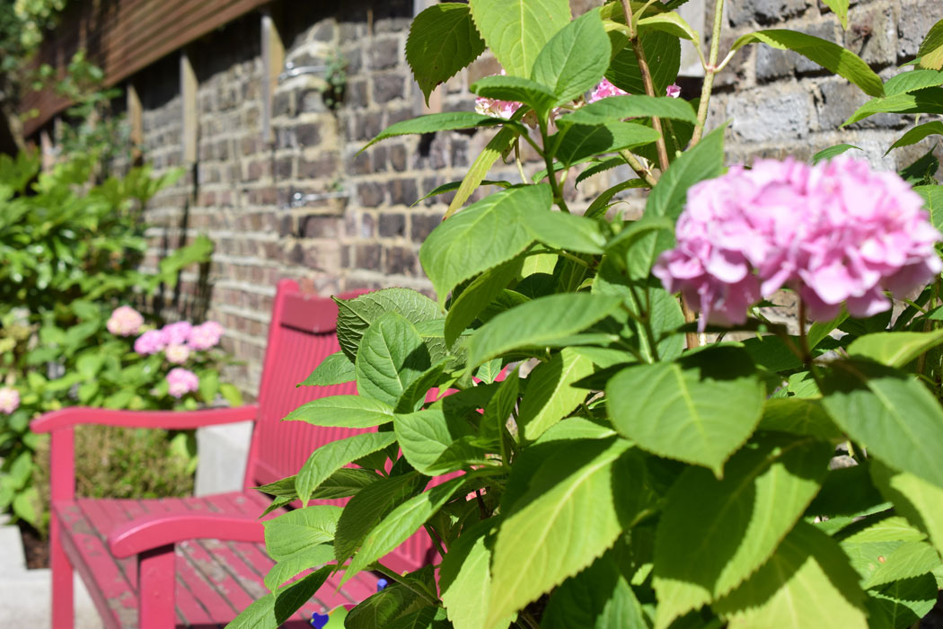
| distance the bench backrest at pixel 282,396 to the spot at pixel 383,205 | 1.5 ft. |
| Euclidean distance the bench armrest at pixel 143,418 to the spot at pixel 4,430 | 2.6 ft. |
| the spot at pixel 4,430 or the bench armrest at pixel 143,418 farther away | The spot at pixel 4,430. |
